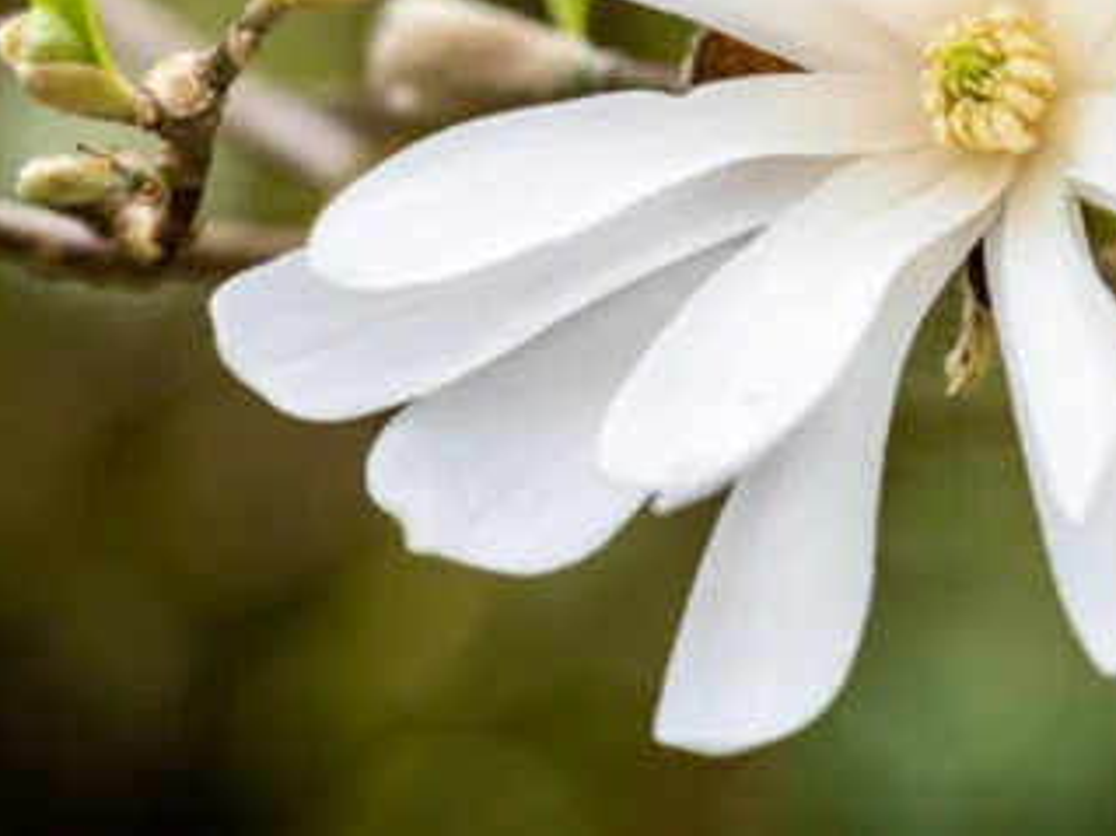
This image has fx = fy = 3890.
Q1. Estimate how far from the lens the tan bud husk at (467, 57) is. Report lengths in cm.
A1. About 30.4 cm.

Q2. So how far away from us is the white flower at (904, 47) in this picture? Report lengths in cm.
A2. About 27.8 cm.

